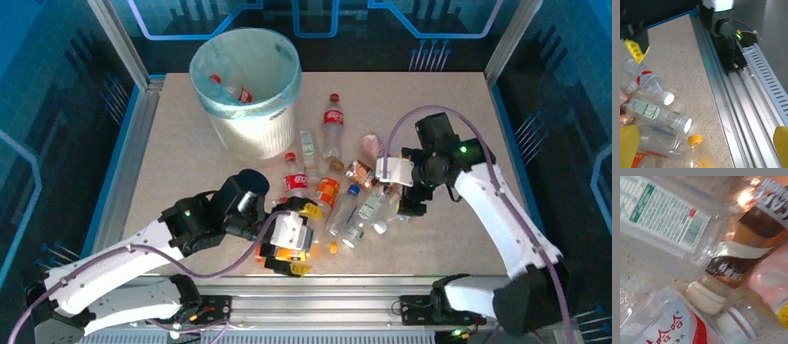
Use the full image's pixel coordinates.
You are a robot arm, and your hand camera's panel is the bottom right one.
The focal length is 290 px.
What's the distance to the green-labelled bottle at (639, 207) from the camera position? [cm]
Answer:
17.7 cm, roughly.
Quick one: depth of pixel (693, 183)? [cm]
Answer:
24.6 cm, roughly.
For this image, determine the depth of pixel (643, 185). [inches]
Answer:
Depth: 7.0 in.
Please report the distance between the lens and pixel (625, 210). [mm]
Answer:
Approximately 176 mm.
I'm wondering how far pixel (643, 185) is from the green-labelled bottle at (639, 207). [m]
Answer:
approx 0.014 m
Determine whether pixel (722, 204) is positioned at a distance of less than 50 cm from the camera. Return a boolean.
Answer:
True
